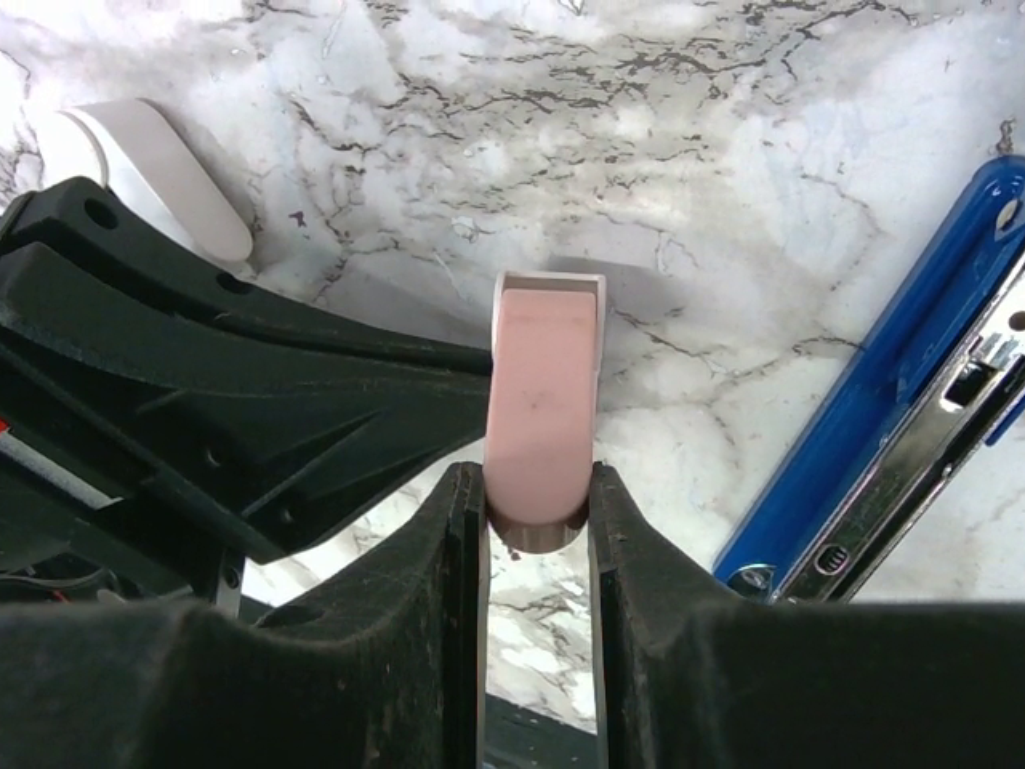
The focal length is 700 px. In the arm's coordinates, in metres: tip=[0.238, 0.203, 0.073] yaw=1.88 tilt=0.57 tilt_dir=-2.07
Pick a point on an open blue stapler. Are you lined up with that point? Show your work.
Open blue stapler: pixel (908, 402)
Where the gripper would land: (542, 476)
Error right in the image ~ 0.069 m
Error up in the image ~ 0.016 m
Image right, in the arm's axes = (cos(yaw), sin(yaw)) = (cos(1.88), sin(1.88)) = (-0.304, 0.953)
Image up, in the arm's axes = (-sin(yaw), cos(yaw)) = (-0.953, -0.304)
Move = error right * image right + error up * image up = 0.069 * (-0.304, 0.953) + 0.016 * (-0.953, -0.304) = (-0.036, 0.061) m
New position = tip + move = (0.238, 0.203) + (-0.036, 0.061) = (0.202, 0.264) m
Distance to move = sqrt((-0.036)**2 + 0.061**2) = 0.071 m
Lined up (within 0.02 m)? 0.071 >= 0.02, so no
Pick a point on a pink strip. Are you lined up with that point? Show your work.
Pink strip: pixel (543, 402)
Where the gripper would land: (542, 476)
Error right in the image ~ 0.000 m
Error up in the image ~ 0.017 m
Image right, in the arm's axes = (cos(yaw), sin(yaw)) = (cos(1.88), sin(1.88)) = (-0.304, 0.953)
Image up, in the arm's axes = (-sin(yaw), cos(yaw)) = (-0.953, -0.304)
Move = error right * image right + error up * image up = 0.000 * (-0.304, 0.953) + 0.017 * (-0.953, -0.304) = (-0.016, -0.005) m
New position = tip + move = (0.238, 0.203) + (-0.016, -0.005) = (0.222, 0.198) m
Distance to move = sqrt((-0.016)**2 + (-0.005)**2) = 0.017 m
Lined up (within 0.02 m)? 0.017 < 0.02, so yes
